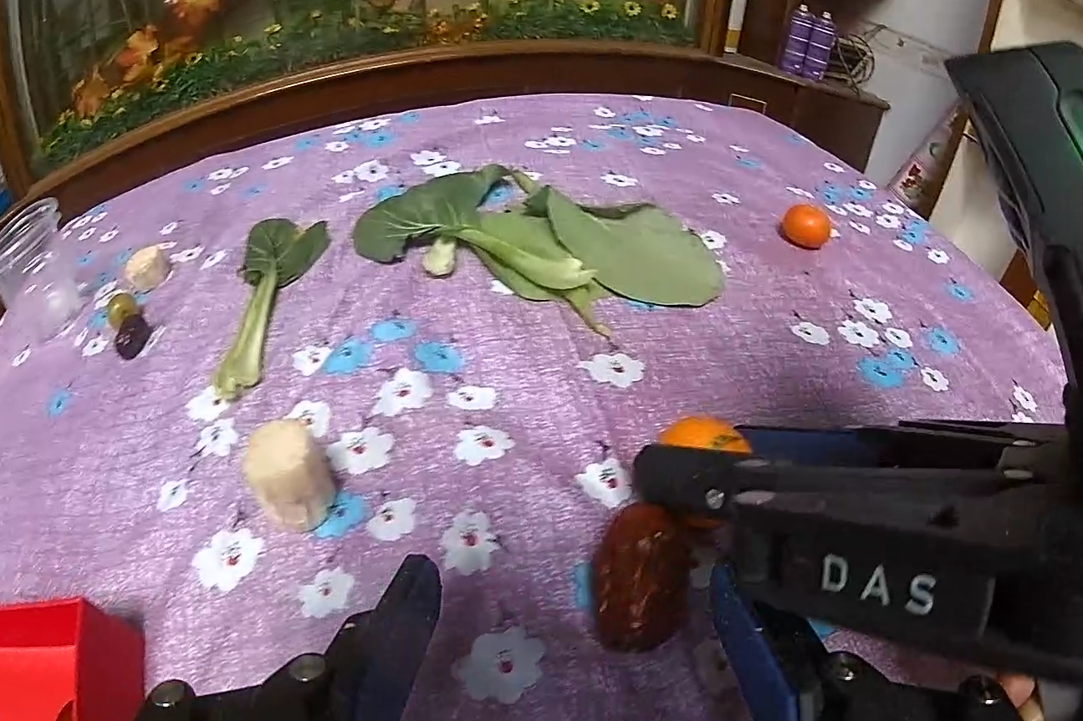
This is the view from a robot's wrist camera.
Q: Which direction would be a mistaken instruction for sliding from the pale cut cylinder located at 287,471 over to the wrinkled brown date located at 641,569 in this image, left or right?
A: Left.
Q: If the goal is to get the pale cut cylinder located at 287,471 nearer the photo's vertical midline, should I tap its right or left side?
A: Left.
